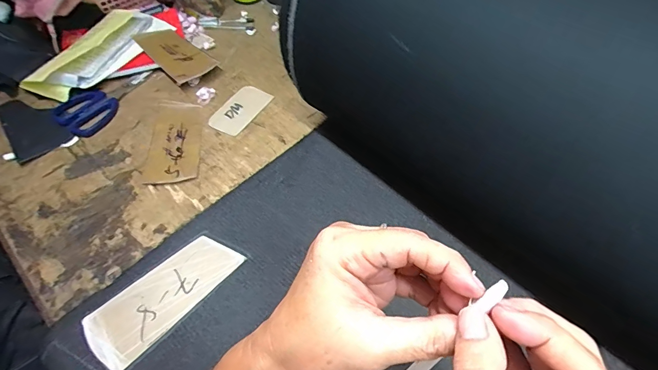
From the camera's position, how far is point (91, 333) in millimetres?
383

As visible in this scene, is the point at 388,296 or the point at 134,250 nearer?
the point at 388,296

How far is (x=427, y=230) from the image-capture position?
0.451m

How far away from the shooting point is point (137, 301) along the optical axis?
40.2cm

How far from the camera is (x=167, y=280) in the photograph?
414 mm

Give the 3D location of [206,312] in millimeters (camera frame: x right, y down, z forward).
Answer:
(-132, 136, 403)

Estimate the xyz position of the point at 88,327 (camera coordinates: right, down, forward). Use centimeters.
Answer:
(-24.8, 14.7, 38.8)

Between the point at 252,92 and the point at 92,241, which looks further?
the point at 252,92

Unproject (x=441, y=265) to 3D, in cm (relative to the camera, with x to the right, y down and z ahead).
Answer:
(5.1, 3.6, 16.8)

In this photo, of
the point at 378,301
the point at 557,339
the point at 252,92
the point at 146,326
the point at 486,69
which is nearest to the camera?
the point at 557,339

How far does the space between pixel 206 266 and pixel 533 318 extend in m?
0.355

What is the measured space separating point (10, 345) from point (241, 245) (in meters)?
0.429

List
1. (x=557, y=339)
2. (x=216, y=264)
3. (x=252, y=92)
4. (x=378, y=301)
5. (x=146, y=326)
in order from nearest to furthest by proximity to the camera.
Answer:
1. (x=557, y=339)
2. (x=378, y=301)
3. (x=146, y=326)
4. (x=216, y=264)
5. (x=252, y=92)

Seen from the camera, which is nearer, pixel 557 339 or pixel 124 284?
pixel 557 339

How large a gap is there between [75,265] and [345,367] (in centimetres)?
40.0

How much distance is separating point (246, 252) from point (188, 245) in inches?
2.72

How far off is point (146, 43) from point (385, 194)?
1.629 ft

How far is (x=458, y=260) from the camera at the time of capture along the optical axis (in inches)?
6.60

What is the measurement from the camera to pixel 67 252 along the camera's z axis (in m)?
0.446

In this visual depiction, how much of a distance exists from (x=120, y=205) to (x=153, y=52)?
29.9cm

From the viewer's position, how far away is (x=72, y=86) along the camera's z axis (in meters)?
0.584

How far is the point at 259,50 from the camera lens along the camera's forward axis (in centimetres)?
66.4

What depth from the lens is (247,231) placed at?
45.9cm
